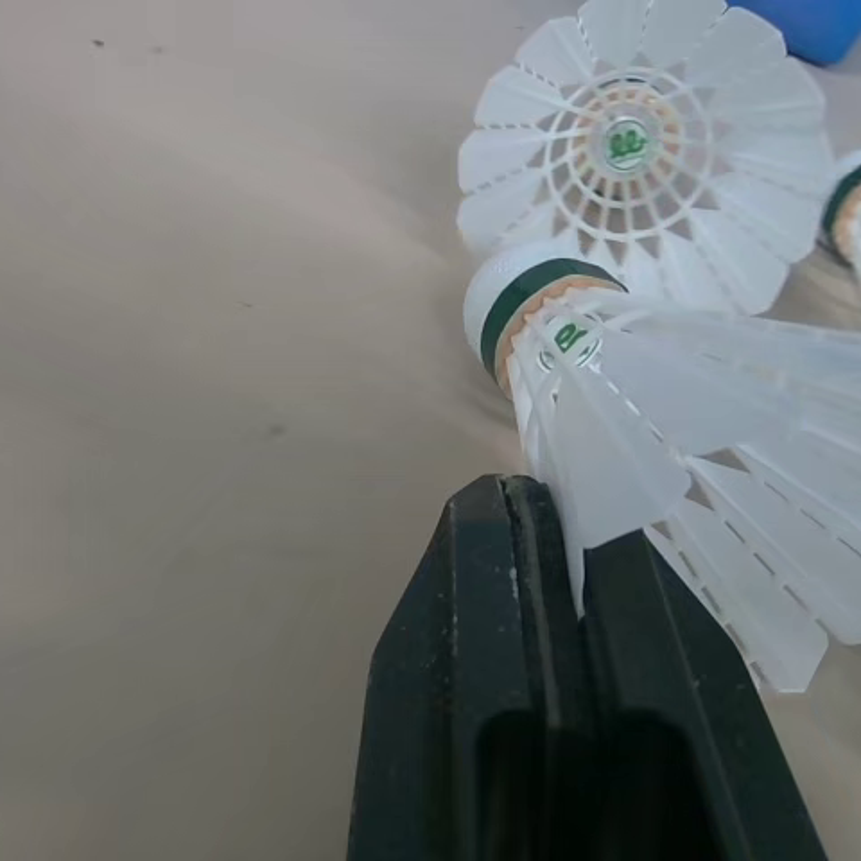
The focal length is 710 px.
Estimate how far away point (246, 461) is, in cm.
11.0
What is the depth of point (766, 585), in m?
0.101
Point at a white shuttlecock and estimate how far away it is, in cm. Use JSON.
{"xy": [648, 130], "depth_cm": 15.0}
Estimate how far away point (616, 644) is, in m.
0.060
